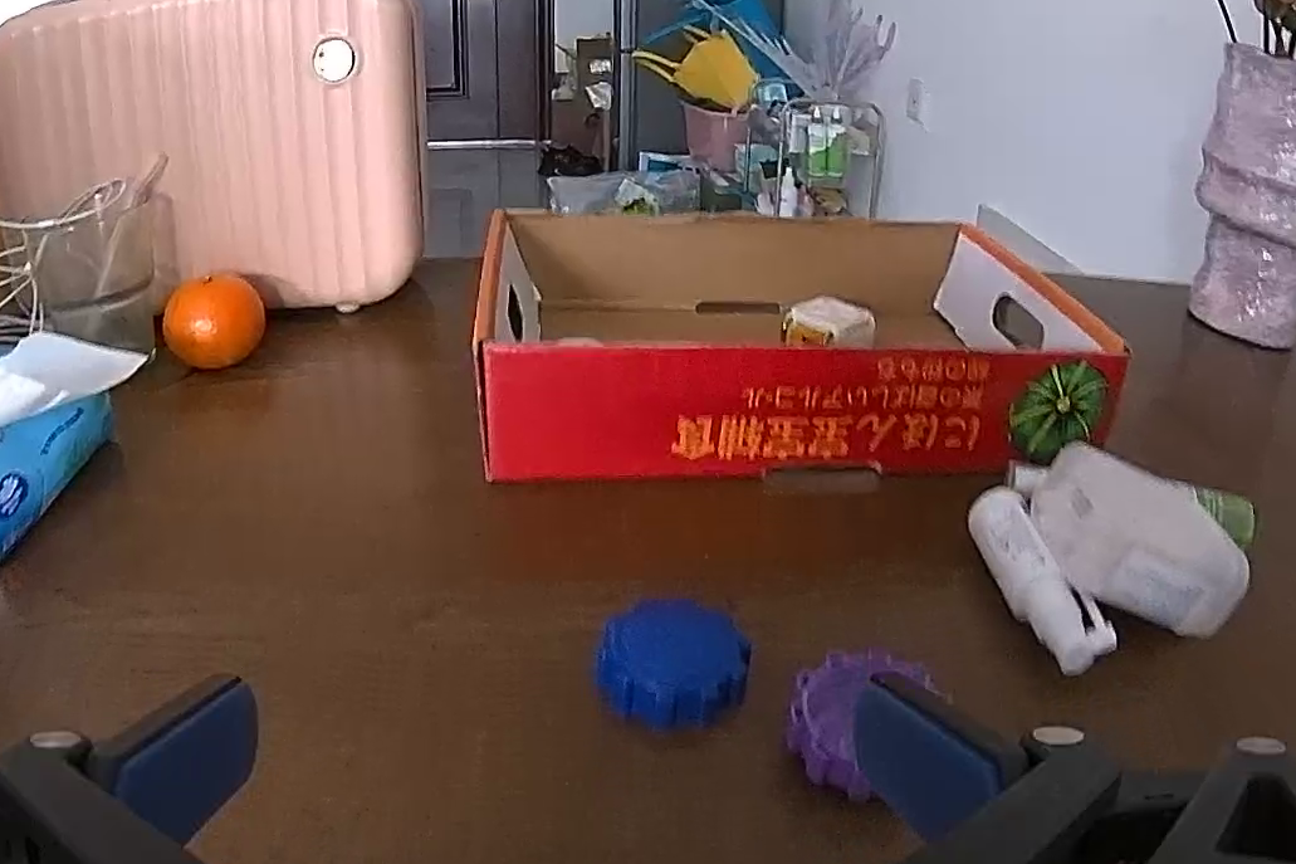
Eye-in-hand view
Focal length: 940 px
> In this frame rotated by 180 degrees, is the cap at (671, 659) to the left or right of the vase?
Right.
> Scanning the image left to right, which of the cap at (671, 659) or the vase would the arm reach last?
The vase.
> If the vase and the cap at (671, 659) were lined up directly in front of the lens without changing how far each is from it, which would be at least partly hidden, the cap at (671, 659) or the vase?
The vase.
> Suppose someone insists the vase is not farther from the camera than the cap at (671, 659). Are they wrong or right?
Wrong.
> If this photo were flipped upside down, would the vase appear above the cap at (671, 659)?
No.
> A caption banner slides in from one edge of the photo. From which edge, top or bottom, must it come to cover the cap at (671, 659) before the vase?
Bottom.
